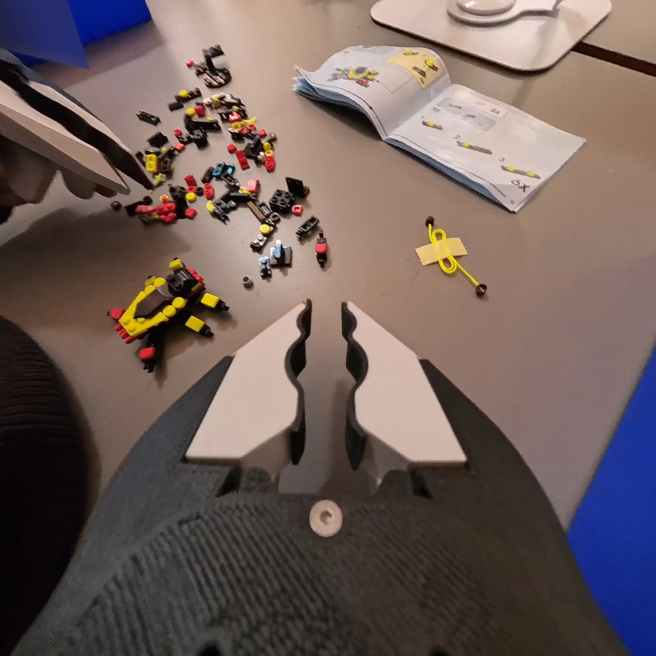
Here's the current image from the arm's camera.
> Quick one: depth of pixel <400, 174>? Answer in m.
Around 0.239 metres.
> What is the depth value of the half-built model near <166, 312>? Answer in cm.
Around 18.5 centimetres.
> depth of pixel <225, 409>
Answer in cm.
Around 7.5 centimetres.
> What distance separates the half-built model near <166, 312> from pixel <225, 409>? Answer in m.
Around 0.140 metres.
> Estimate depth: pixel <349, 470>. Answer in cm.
Around 15.7 centimetres.
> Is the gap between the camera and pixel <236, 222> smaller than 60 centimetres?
Yes.
